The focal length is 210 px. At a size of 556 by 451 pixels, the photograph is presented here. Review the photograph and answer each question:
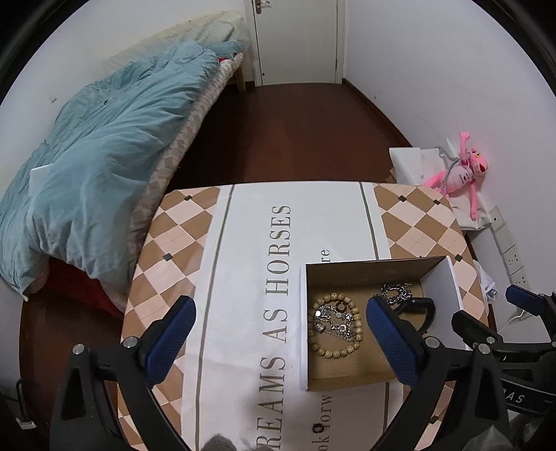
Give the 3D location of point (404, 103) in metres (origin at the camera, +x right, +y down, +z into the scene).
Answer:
(0.782, -0.825, 0.968)

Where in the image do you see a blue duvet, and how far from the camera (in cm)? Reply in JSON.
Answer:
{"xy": [104, 156], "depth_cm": 26.5}

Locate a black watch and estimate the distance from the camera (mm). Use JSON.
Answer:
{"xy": [422, 309], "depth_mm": 227}

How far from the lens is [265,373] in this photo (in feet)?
0.68

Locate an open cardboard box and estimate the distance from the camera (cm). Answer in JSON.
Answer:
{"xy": [445, 284], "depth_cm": 19.0}

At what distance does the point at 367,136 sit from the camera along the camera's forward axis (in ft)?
4.02

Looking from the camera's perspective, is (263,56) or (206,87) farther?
(263,56)

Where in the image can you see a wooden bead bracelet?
[348,352]

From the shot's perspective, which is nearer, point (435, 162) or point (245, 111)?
point (435, 162)

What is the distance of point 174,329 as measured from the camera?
3.11 inches

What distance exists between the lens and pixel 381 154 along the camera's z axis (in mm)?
1121

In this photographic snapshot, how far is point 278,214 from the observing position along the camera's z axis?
0.33 m

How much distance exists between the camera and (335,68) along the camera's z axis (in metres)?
1.68

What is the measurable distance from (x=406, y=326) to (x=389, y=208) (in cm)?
29.4

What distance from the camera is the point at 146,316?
0.25m

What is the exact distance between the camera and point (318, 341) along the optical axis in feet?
0.73

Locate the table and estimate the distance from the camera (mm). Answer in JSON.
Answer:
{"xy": [167, 243], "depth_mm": 312}

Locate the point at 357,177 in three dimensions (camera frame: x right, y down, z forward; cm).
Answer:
(40.6, -29.8, 101.7)

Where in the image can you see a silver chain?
[396, 293]

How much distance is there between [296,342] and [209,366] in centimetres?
11.1

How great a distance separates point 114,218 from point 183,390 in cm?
28.0

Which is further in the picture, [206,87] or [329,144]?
[329,144]

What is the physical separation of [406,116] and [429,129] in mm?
264
